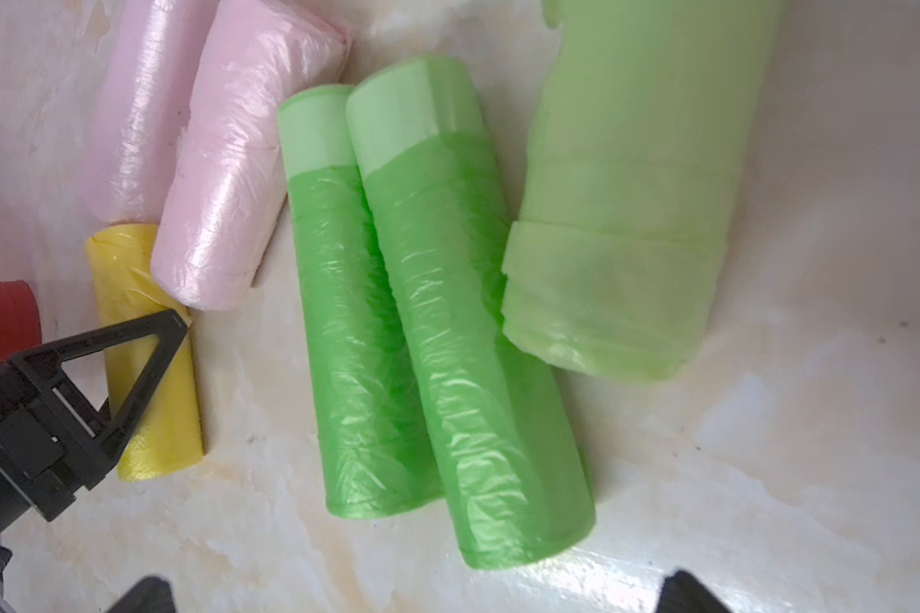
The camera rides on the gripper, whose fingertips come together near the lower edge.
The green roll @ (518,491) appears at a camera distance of 15.7 centimetres.
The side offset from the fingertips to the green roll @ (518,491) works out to 3.1 centimetres to the right.
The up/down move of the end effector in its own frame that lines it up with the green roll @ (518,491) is 2.9 centimetres down.
